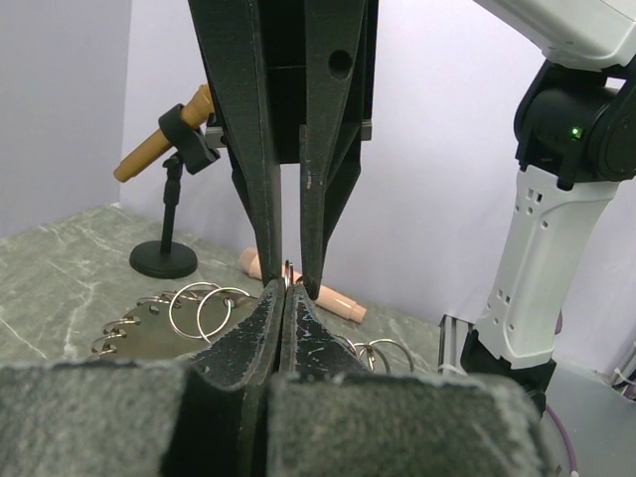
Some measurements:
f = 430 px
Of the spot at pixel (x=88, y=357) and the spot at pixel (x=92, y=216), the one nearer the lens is the spot at pixel (x=88, y=357).
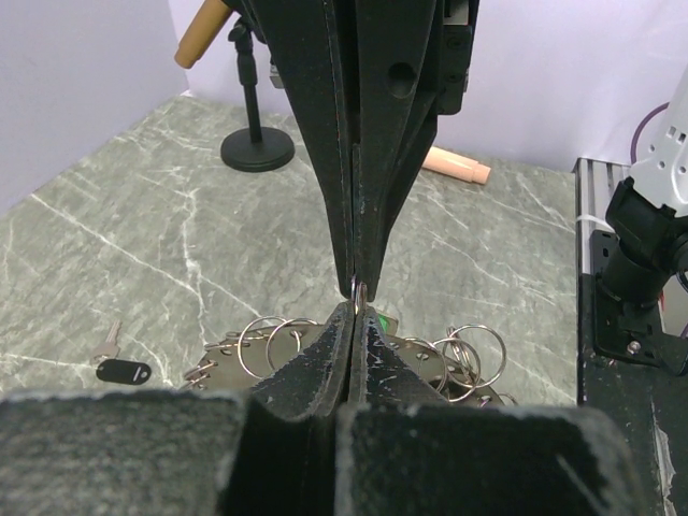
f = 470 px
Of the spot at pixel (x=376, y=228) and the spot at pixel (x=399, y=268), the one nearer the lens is the spot at pixel (x=376, y=228).
